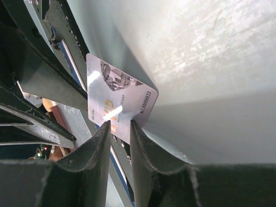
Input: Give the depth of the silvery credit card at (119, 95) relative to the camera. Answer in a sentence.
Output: Seen from the camera, the silvery credit card at (119, 95) lies at a depth of 13.9 centimeters.
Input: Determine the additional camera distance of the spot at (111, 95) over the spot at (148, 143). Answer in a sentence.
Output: Subtracting the depth of the spot at (148, 143) from that of the spot at (111, 95) gives 4.7 centimeters.
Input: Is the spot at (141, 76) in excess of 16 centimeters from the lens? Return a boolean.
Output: False
